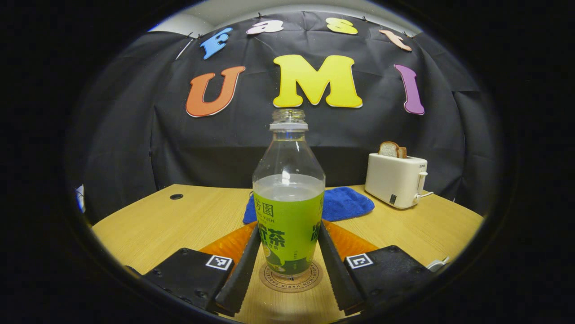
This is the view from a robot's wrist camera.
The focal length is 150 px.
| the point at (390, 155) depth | 35.7 centimetres. |
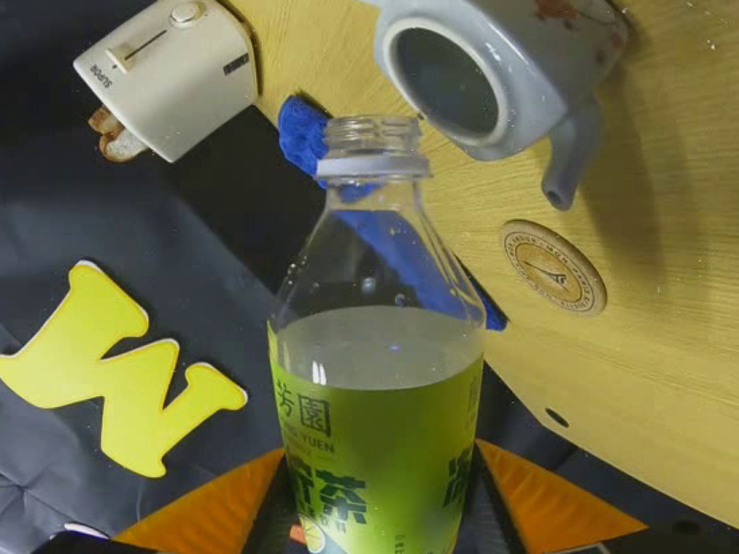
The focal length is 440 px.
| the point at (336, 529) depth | 10.1 centimetres. |
